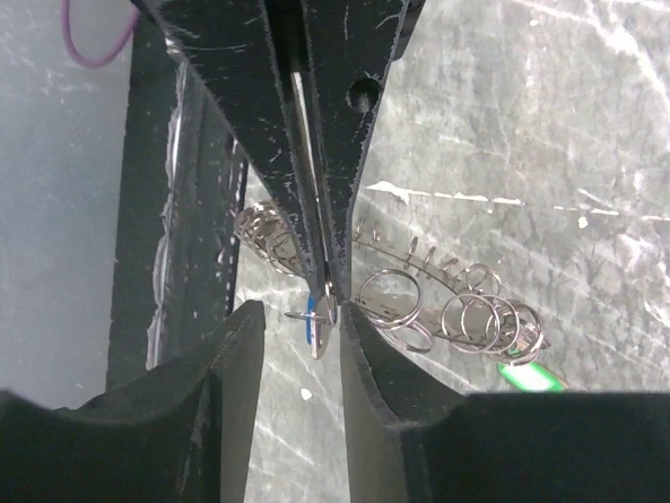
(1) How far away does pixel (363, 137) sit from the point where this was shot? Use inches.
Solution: 4.8 inches
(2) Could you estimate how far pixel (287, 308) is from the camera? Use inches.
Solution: 15.8 inches
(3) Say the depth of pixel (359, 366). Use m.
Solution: 0.095 meters
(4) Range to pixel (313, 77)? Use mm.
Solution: 107 millimeters
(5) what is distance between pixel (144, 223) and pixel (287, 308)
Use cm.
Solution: 15.0 centimeters
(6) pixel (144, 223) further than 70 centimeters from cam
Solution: No
